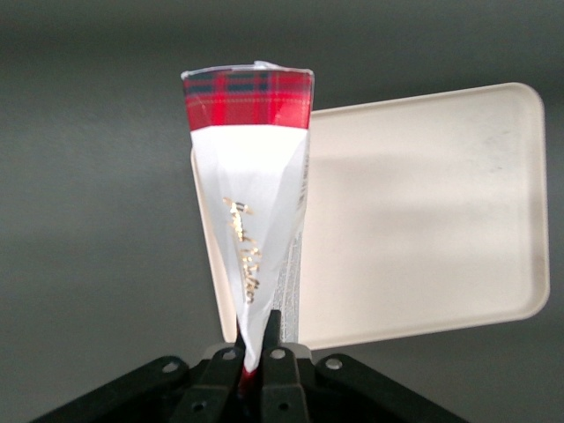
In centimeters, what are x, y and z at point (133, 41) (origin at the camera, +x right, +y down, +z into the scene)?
(-15.9, -18.3, 35.7)

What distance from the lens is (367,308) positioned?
0.40 metres

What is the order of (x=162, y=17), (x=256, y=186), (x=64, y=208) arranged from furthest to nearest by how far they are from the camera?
(x=64, y=208)
(x=162, y=17)
(x=256, y=186)

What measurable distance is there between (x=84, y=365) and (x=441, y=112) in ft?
1.66

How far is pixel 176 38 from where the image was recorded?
1.170 feet

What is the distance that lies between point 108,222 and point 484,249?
1.404 feet

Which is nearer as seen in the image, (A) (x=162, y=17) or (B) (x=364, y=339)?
(A) (x=162, y=17)

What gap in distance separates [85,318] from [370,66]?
16.95 inches

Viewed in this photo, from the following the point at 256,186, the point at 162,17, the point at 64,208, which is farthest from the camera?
the point at 64,208

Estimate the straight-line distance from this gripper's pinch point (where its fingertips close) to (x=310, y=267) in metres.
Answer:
0.23

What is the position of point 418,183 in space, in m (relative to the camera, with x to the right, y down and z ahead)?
(0.148, -0.036, 0.379)

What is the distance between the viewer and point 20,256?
0.39 meters

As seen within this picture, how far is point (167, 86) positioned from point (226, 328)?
276 mm

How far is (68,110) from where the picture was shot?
1.200 ft

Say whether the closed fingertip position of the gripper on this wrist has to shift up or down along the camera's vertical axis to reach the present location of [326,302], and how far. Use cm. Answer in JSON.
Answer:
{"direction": "down", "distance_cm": 4.8}

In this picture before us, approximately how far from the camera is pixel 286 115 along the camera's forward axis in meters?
0.11

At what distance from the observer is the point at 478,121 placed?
370 mm

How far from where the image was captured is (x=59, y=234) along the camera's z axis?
38.4 centimetres

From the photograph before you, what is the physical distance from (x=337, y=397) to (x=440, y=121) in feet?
1.14

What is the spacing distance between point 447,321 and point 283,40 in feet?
1.20

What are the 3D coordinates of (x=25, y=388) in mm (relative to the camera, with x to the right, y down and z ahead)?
(-313, 207, 411)

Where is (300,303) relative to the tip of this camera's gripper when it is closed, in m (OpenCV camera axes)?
(0.031, 0.049, 0.231)

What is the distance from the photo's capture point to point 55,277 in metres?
0.39

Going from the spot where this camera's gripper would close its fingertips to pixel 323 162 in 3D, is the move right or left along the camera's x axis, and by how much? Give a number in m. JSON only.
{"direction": "right", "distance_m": 0.055}

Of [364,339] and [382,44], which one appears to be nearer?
[382,44]

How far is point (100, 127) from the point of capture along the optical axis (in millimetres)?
369

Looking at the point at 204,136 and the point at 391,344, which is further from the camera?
the point at 391,344
